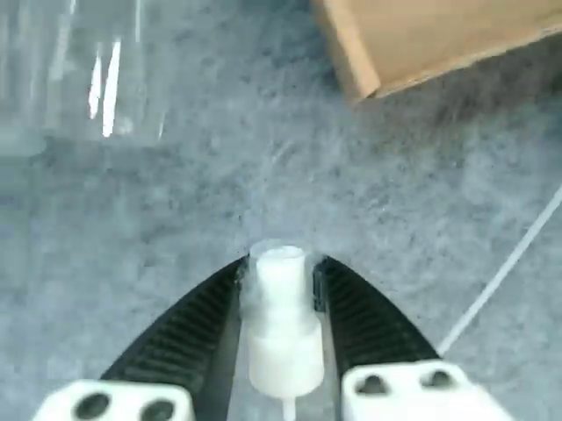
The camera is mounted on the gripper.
Is it pixel (467, 374) or pixel (383, 137) that's closer to the camera? Reply in plain English. -> Pixel (383, 137) is the nearer one.
How far away does pixel (468, 165) sit from the point where this was shot (inches)? Reply in plain English. -> Its depth is about 6.1in.
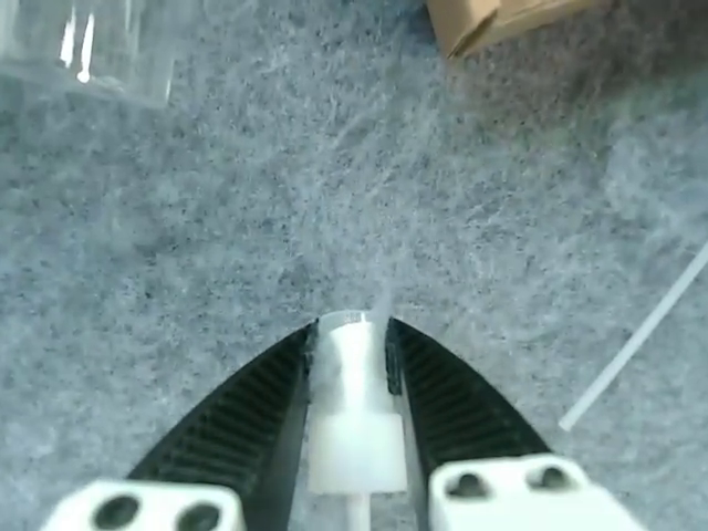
Is it pixel (480, 23) or pixel (637, 365) that's closer to the camera? Reply in plain English. -> Pixel (480, 23) is the nearer one.
How far away does pixel (304, 492) sit from the point where this was shot (inches)? Reply in plain English. -> Its depth is about 6.6in.
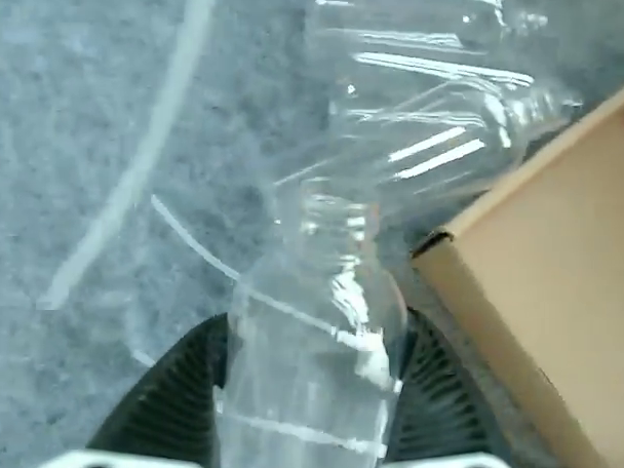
Is it pixel (489, 9) or pixel (410, 381) that's closer to the camera? Reply in plain English. -> Pixel (410, 381) is the nearer one.
How far away does pixel (431, 244) sit from the point where this was shot (inches)? Reply in plain English. -> Its depth is about 7.1in.
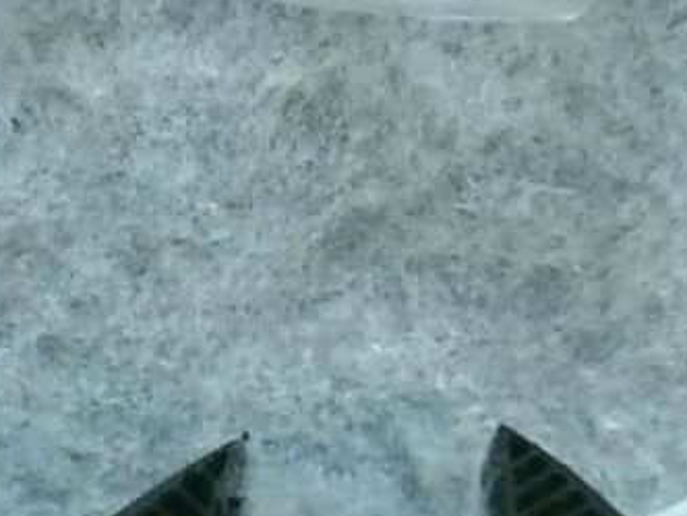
How far away does pixel (439, 384) sit from the point where this was shot (inches)? Reply in plain English. -> Its depth is about 5.2in.
